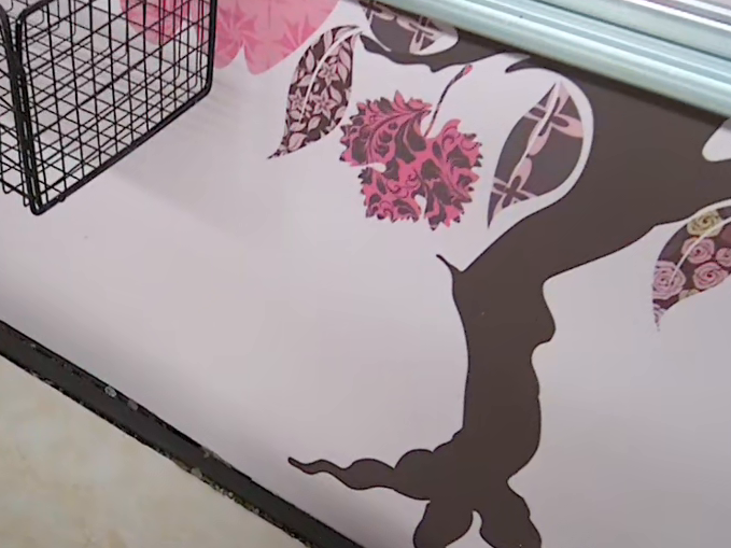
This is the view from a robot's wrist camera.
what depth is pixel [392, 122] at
446 mm

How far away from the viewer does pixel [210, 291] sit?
563 mm

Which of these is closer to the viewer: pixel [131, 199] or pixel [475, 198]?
Pixel [475, 198]

